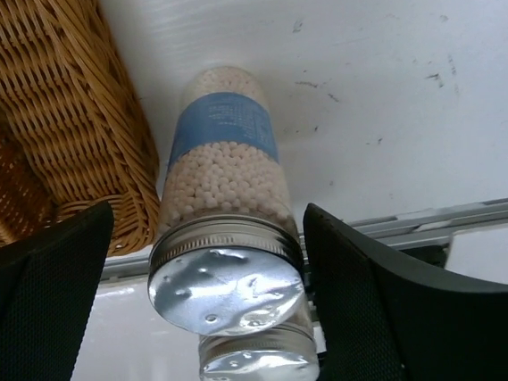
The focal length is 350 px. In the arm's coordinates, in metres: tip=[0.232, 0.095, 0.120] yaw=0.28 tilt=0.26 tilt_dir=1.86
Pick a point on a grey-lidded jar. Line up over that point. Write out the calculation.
Grey-lidded jar: pixel (278, 353)
Where the gripper would land: (207, 211)
Error right in the image ≈ 0.031 m
Error up in the image ≈ -0.048 m
Image right, in the arm's axes = (cos(yaw), sin(yaw)) = (cos(0.28), sin(0.28)) = (0.961, 0.276)
Image up, in the arm's axes = (-sin(yaw), cos(yaw)) = (-0.276, 0.961)
Move = error right × image right + error up × image up = 0.031 × (0.961, 0.276) + (-0.048) × (-0.276, 0.961) = (0.043, -0.038) m
Target = tip + move = (0.232, 0.095) + (0.043, -0.038) = (0.275, 0.057) m
Distance to move = √(0.043² + (-0.038)²) = 0.057 m
Lined up before moving (within 0.02 m)? 0.057 ≥ 0.02, so no
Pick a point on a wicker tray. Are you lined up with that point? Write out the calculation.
Wicker tray: pixel (20, 14)
Where the gripper would land: (207, 211)
Error right in the image ≈ -0.110 m
Error up in the image ≈ 0.058 m
Image right, in the arm's axes = (cos(yaw), sin(yaw)) = (cos(0.28), sin(0.28)) = (0.961, 0.276)
Image up, in the arm's axes = (-sin(yaw), cos(yaw)) = (-0.276, 0.961)
Move = error right × image right + error up × image up = -0.110 × (0.961, 0.276) + 0.058 × (-0.276, 0.961) = (-0.122, 0.025) m
Target = tip + move = (0.232, 0.095) + (-0.122, 0.025) = (0.110, 0.120) m
Distance to move = √((-0.122)² + 0.025²) = 0.125 m
Lined up (within 0.02 m)? 0.125 ≥ 0.02, so no
